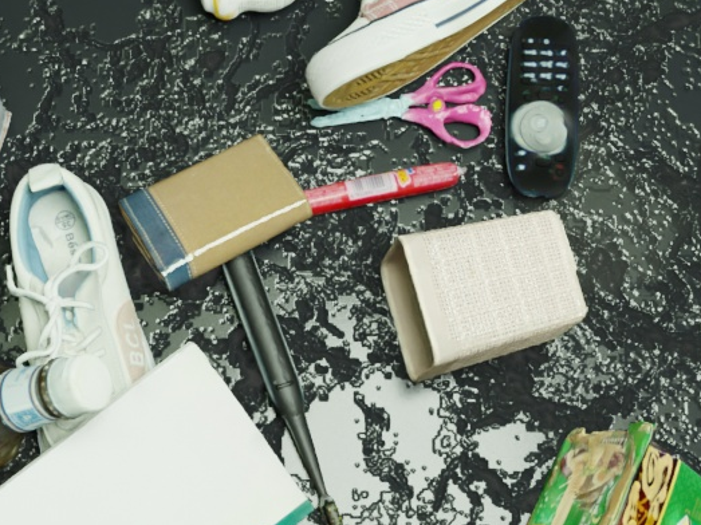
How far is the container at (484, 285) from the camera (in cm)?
83.3
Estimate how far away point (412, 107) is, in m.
0.884
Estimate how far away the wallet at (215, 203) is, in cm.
85.2
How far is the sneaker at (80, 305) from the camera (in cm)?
81.8
